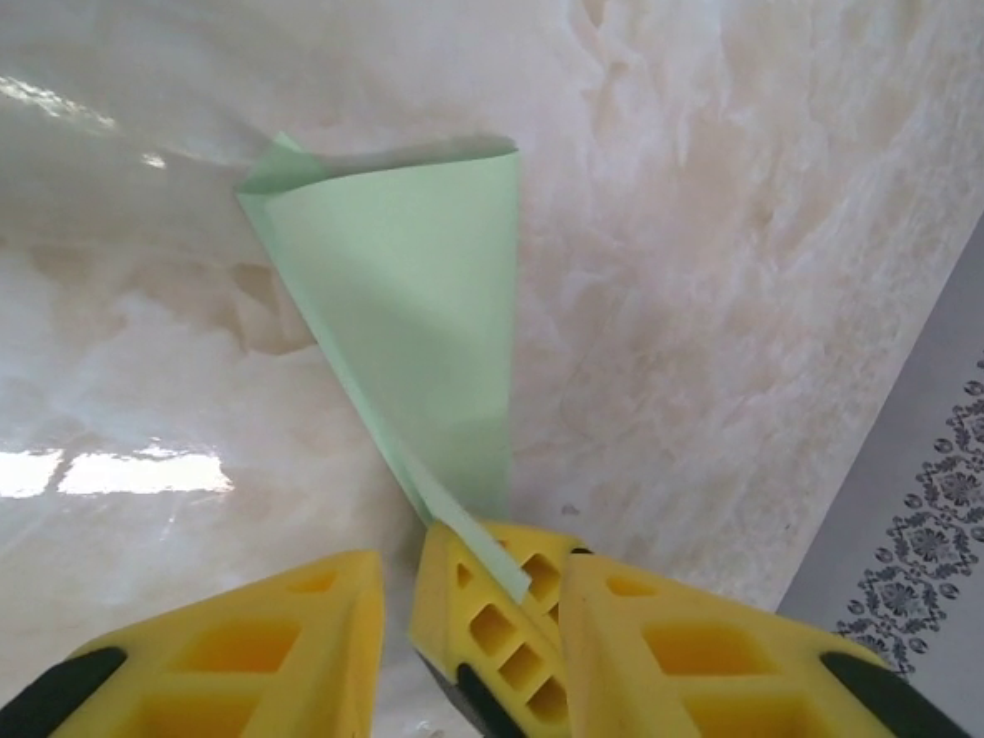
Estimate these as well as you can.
Q: Is the paper seen at (413, 306) leftward or rightward of the gripper?
A: Left.
Q: By how much should the gripper move forward to bring its tips level with the paper seen at (413, 306)? No need to be exact. Write numbers in words.
A: Four inches.
